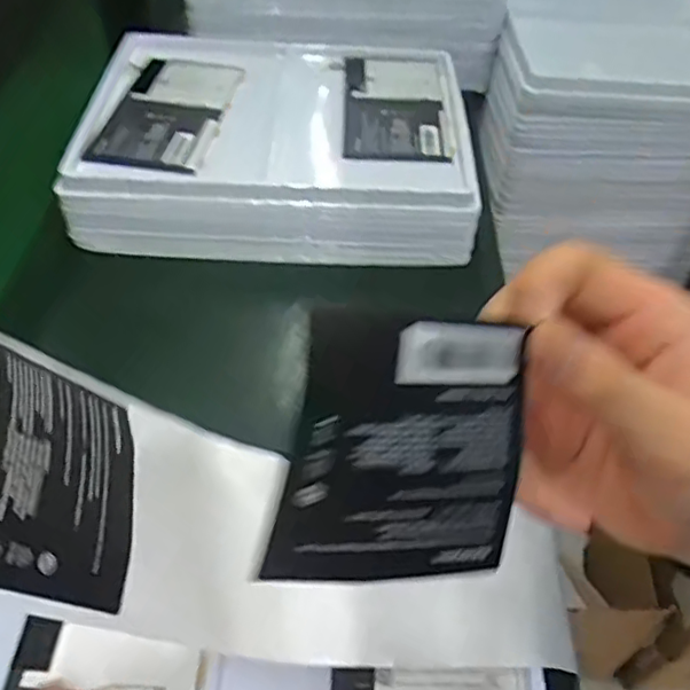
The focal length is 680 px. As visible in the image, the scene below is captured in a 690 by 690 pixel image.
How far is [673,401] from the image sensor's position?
21.6cm

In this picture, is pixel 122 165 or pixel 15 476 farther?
pixel 122 165

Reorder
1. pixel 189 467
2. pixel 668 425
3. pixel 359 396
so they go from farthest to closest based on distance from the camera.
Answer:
pixel 189 467 → pixel 668 425 → pixel 359 396

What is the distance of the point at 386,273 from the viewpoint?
573 mm

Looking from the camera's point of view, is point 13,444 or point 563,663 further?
point 563,663

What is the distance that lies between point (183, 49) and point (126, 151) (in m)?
0.171

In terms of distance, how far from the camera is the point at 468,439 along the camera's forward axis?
0.196 metres

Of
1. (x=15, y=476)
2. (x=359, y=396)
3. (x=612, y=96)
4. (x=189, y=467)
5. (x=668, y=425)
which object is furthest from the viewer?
(x=612, y=96)

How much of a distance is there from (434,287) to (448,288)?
0.012 metres

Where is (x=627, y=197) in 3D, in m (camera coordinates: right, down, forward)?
(0.296, -0.154, 0.716)

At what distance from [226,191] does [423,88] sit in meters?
0.233

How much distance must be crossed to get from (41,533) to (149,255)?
392 mm

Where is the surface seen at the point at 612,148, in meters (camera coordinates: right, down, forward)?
(0.264, -0.194, 0.674)

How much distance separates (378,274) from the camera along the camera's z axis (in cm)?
57.4

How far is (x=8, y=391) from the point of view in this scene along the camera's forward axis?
21.0cm

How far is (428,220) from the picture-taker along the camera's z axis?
0.530 metres

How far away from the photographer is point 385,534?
0.192m

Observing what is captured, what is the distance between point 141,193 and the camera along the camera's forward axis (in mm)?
523

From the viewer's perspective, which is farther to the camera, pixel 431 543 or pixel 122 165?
pixel 122 165

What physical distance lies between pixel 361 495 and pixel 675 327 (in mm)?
122

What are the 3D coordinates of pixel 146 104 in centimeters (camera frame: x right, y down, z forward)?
(-17.3, -20.8, 59.3)

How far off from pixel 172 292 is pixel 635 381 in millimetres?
449

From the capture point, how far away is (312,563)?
0.615 ft
